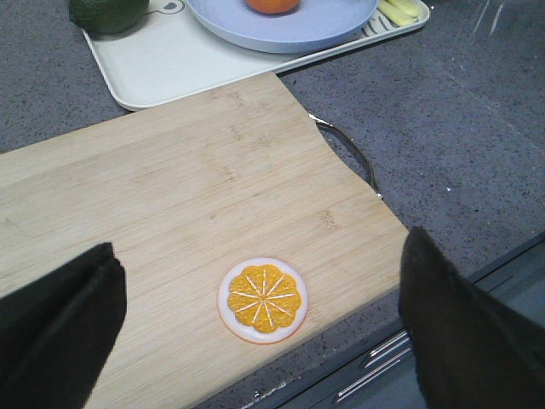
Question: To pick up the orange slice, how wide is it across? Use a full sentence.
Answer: The orange slice has a width of 6 cm.

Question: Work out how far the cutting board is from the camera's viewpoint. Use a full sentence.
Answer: Along the camera's viewing axis, the cutting board is 32 cm out.

